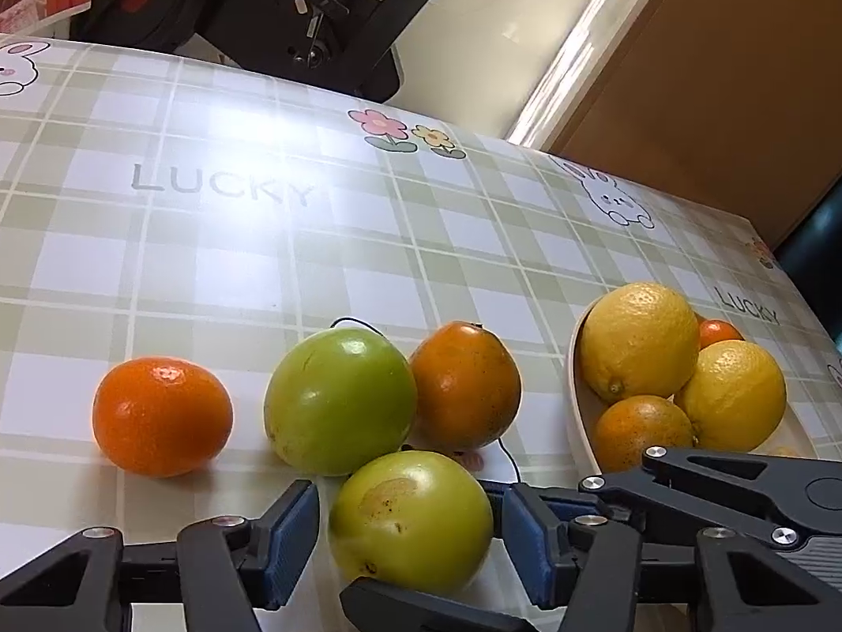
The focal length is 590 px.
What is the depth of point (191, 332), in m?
0.204
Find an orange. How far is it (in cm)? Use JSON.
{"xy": [159, 411], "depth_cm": 14.9}
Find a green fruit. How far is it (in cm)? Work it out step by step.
Location: (340, 404)
Edge pixels: (266, 435), (408, 366)
Apparent size = √((408 - 266)² + (435 - 366)²) = 158 px
True size ≈ 4.7 cm
Depth = focal length · true size / apparent size = 590 · 4.7 / 158 = 17.6 cm
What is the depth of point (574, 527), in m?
0.110
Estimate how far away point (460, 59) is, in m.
1.127
